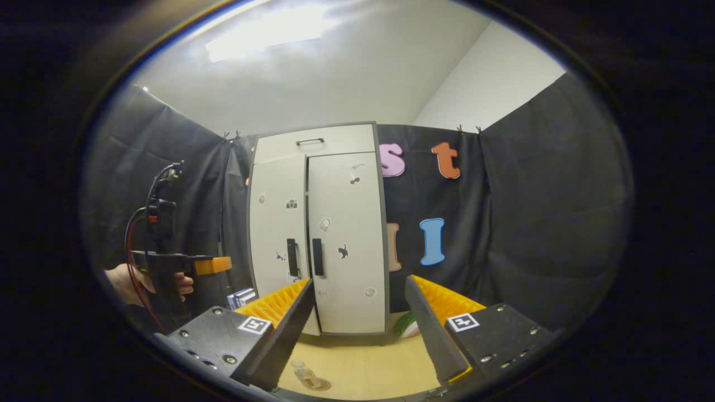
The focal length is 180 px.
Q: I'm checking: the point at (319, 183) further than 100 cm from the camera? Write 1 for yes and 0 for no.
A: 0
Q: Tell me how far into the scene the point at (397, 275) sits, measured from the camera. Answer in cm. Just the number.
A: 99.5
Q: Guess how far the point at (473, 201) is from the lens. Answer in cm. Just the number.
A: 100.1
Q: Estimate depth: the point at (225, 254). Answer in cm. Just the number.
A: 81.3
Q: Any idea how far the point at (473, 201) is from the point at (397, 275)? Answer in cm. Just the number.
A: 73.3
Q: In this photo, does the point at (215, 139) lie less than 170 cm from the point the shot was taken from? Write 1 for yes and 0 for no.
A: 1
